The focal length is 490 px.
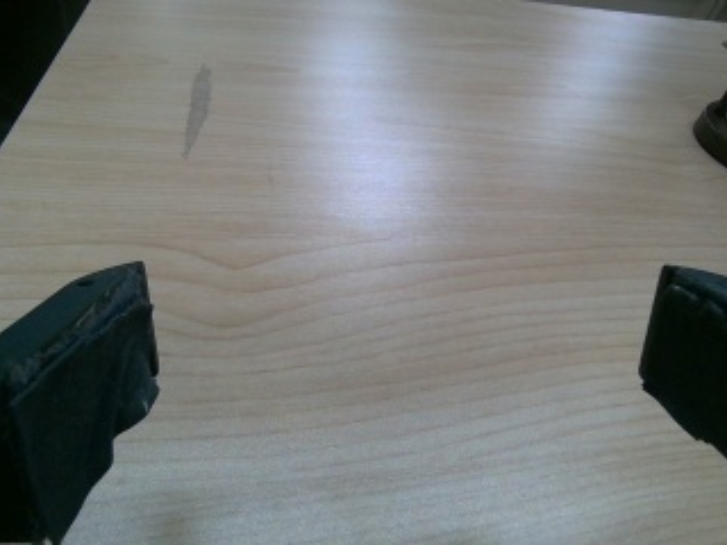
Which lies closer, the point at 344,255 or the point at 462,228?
the point at 344,255

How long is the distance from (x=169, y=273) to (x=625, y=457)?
0.485 feet

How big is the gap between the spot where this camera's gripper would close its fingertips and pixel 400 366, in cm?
4.5

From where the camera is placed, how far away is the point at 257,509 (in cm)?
11.3

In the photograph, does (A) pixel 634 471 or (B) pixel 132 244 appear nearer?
(A) pixel 634 471

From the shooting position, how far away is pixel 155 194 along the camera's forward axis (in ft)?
0.614

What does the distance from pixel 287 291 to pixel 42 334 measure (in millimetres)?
102

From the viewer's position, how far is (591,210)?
227mm

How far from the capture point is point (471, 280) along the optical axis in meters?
0.181

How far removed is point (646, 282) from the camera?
0.642 feet

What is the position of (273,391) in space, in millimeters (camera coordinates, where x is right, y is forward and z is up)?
(-25, 136, -33)

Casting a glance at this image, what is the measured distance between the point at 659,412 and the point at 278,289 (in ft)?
0.407

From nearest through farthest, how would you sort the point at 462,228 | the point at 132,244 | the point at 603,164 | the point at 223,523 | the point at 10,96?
the point at 223,523 → the point at 132,244 → the point at 462,228 → the point at 603,164 → the point at 10,96

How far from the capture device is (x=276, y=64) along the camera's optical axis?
11.21 inches

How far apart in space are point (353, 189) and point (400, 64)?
0.472 ft

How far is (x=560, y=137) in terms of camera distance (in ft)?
0.900

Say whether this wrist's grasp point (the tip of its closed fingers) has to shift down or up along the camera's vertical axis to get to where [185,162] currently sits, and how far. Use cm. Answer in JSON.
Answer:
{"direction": "up", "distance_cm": 4.8}

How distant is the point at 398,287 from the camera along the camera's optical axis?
0.172 metres

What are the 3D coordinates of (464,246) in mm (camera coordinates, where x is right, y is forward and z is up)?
(39, 194, 10)

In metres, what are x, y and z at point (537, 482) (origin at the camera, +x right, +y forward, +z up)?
(0.045, 0.129, -0.055)

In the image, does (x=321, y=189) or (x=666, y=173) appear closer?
(x=321, y=189)

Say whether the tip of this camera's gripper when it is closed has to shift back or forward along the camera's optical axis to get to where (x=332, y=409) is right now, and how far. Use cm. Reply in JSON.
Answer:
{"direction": "forward", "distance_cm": 2.3}

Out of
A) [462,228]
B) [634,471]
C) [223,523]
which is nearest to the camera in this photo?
[223,523]

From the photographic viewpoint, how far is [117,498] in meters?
0.110

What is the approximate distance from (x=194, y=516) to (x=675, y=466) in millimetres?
129

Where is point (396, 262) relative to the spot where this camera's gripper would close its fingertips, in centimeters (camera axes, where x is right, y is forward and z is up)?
(0.6, 7.0, 0.6)

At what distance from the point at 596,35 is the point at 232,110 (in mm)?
343
